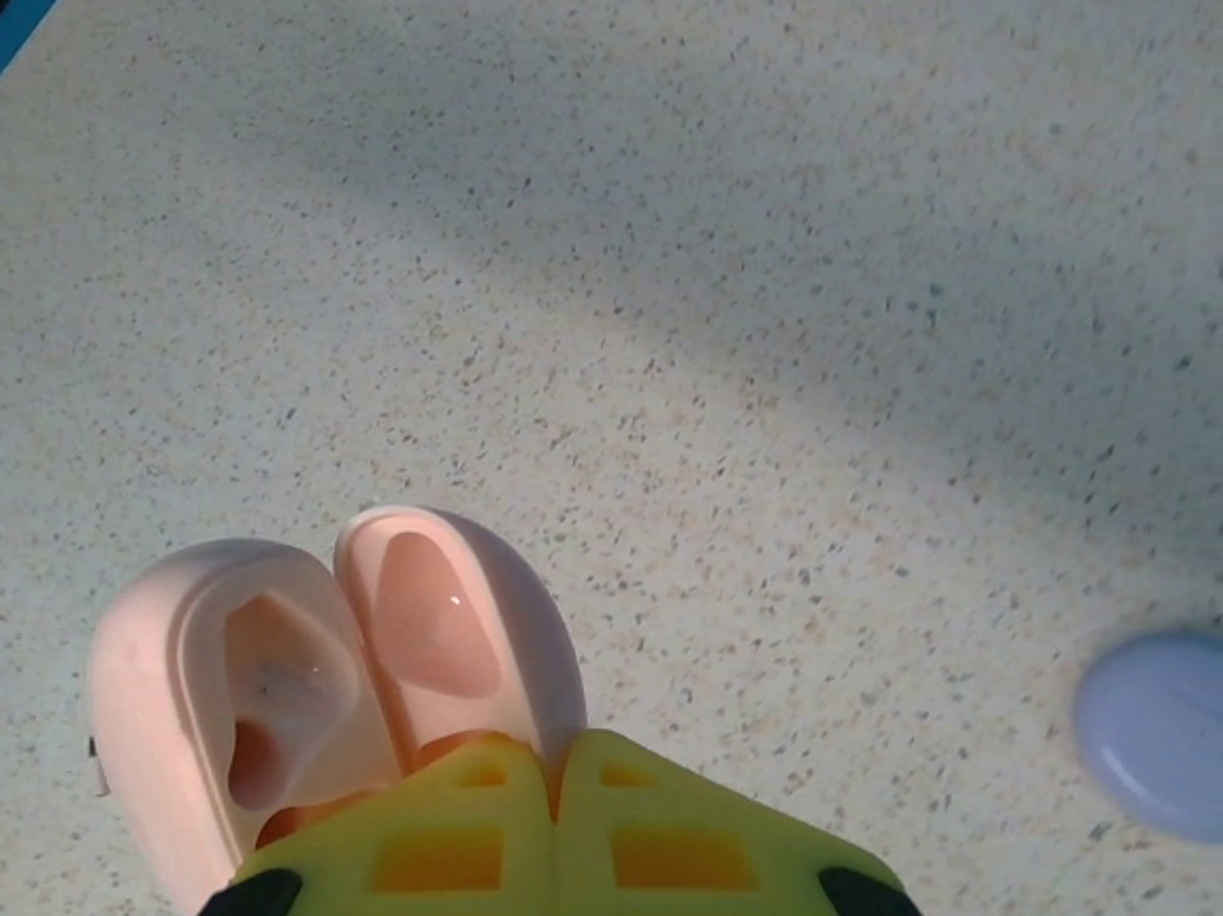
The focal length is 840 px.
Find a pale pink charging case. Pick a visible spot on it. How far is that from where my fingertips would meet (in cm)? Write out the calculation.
Where the fingertips would meet: at (556, 778), depth ≈ 9.3 cm
Pale pink charging case: at (269, 689), depth ≈ 10.0 cm
Ahead = object depth − fingertip depth = 10.0 − 9.3 = 0.7 cm
Right of the fingertips ≈ -3.5 cm
Down from the fingertips ≈ -0.8 cm
Distance = √(ahead² + right² + down²) = √(0.7² + (-3.5)² + (-0.8)²) = 3.7 cm
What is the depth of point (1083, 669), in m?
0.226
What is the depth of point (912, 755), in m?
0.234
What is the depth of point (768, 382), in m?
0.286
